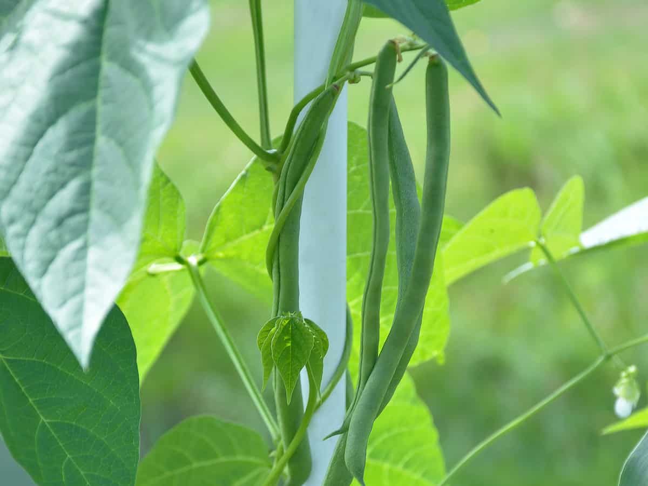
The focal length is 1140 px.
1. What's the end-to-end length of the bean plant stem at pixel [230, 347]? Reply in plain English.
It's about 7 centimetres long.
2. What's the end-to-end length of the heart-shaped leaf at pixel [291, 349]? Reply in plain English.
It's about 3 centimetres long.
3. Need depth of the green leaf at pixel [362, 261] from the camera. Reply in plain English.
The green leaf at pixel [362, 261] sits about 43 centimetres away.
4. Let me know the depth of the heart-shaped leaf at pixel [291, 349]. Reply in plain English.
35 centimetres from the camera.
5. how far away is the heart-shaped leaf at pixel [291, 349] from the green leaf at pixel [362, 261]
Reply in plain English.
They're about 9 centimetres apart.
